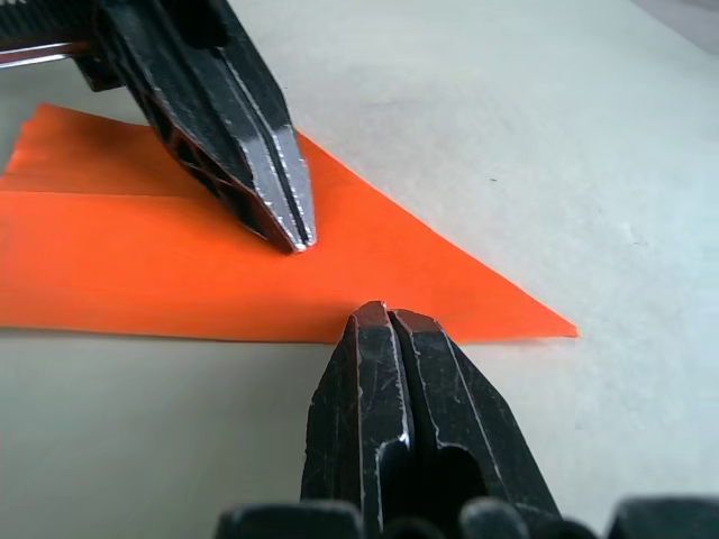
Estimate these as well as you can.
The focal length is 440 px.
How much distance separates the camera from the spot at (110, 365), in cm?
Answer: 9.4 cm
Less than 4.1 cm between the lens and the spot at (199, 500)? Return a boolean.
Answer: false
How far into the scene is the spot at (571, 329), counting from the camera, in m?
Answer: 0.111 m
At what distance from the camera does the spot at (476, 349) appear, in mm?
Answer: 105 mm
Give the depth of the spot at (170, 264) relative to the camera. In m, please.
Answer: 0.110 m
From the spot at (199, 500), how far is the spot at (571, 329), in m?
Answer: 0.092 m
